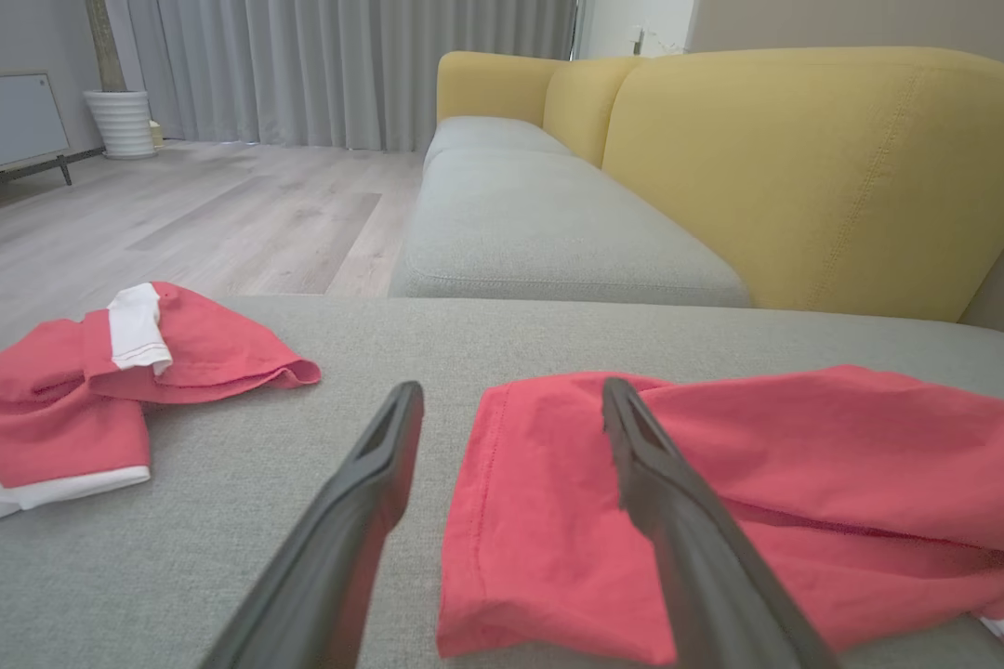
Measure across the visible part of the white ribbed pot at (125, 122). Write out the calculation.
Actual size: about 27.9 cm
Endpoints: (99, 127), (149, 118)
Apparent size = sqrt((149 - 99)^2 + (127 - 118)^2) = 51 px
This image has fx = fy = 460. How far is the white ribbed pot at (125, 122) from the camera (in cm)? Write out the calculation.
Distance = focal length * actual size / apparent size = 460 * 27.9 / 51 = 251.6 cm
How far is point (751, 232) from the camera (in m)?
0.778
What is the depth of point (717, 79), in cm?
93.0
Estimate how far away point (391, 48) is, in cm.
322.5
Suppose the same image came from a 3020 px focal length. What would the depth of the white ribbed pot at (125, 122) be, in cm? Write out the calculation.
Distance = focal length * actual size / apparent size = 3020 * 27.9 / 51 = 1652.1 cm
